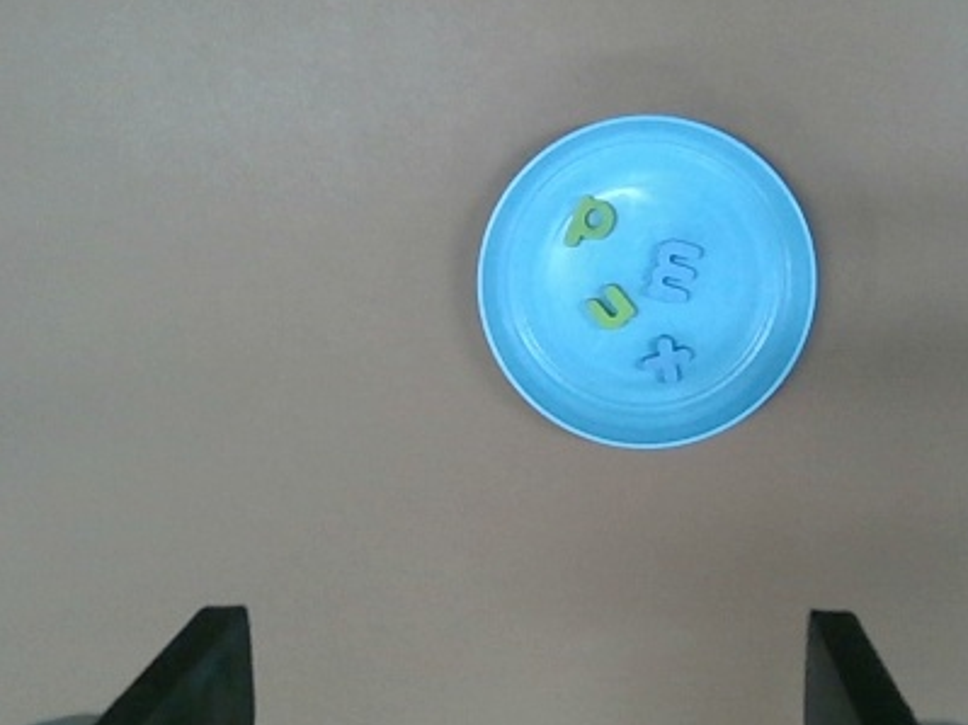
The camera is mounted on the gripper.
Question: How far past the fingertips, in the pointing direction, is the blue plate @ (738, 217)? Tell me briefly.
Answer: Still 41.1 cm.

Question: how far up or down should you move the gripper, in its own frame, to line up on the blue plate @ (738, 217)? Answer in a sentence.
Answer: Move the gripper 8.2 cm up.

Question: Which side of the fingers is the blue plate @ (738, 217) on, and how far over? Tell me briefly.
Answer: From here, 10.0 cm to the right.

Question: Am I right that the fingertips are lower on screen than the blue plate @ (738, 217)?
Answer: Yes.

